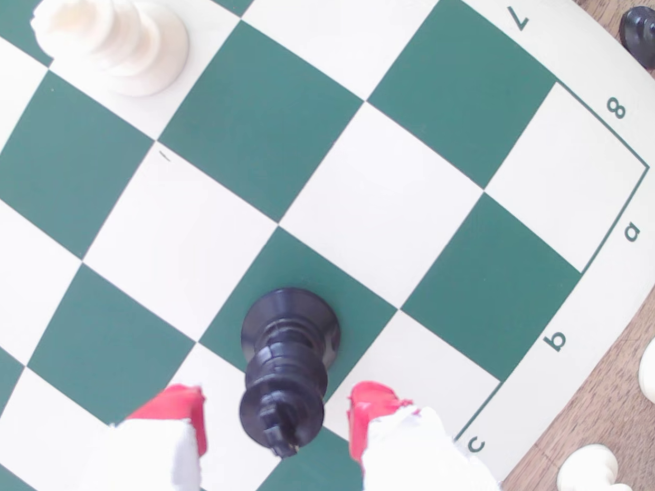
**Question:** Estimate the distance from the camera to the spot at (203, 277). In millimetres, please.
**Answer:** Approx. 165 millimeters.

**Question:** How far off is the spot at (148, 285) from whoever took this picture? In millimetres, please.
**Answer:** Approx. 165 millimeters.

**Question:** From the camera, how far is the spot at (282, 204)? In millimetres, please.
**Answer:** Approx. 163 millimeters.

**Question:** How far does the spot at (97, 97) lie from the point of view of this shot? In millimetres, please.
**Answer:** Approx. 158 millimeters.

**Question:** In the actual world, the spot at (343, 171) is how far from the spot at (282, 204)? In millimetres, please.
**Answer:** Approx. 17 millimeters.

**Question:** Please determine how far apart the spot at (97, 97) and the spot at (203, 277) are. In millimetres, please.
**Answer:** Approx. 56 millimeters.

